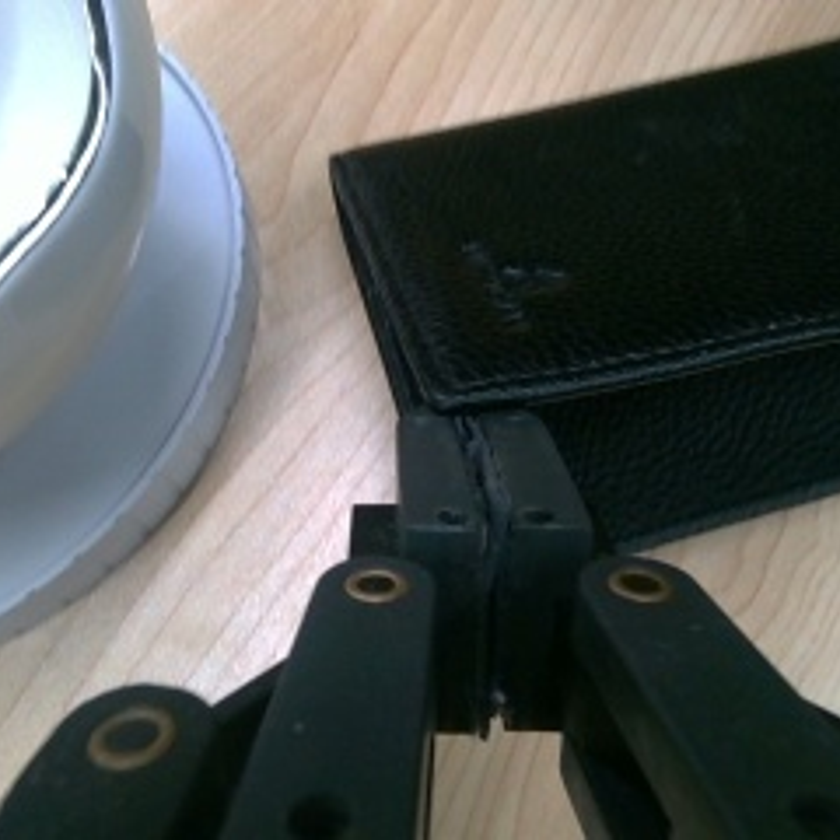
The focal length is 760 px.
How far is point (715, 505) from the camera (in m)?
0.14
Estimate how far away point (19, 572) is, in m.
0.14
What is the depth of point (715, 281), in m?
0.10
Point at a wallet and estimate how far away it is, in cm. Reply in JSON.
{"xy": [768, 264], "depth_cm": 10.3}
